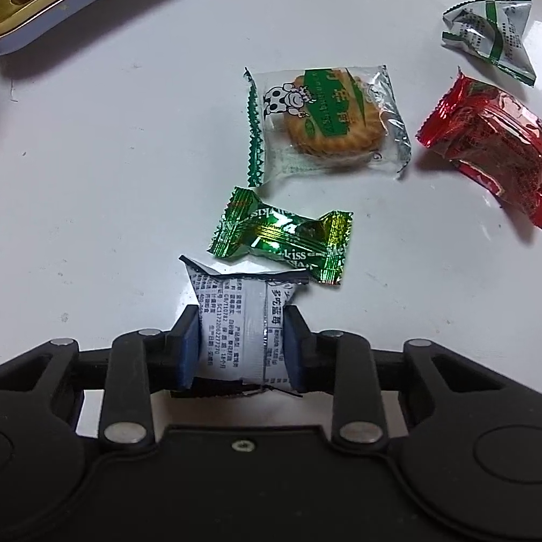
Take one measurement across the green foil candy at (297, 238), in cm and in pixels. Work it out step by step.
Physical size ~ 5.7 cm
Endpoints: (220, 221), (345, 250)
Size in the image = sqrt((345 - 220)**2 + (250 - 221)**2) = 128 px
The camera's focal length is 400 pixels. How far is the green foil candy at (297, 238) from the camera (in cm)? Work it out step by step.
Distance from the camera = focal length * physical size / size in the image = 400 * 5.7 / 128 = 17.8 cm
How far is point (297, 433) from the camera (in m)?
0.06
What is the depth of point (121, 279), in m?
0.18
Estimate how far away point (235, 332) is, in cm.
13.7
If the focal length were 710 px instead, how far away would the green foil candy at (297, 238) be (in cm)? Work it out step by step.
Distance from the camera = focal length * physical size / size in the image = 710 * 5.7 / 128 = 31.6 cm
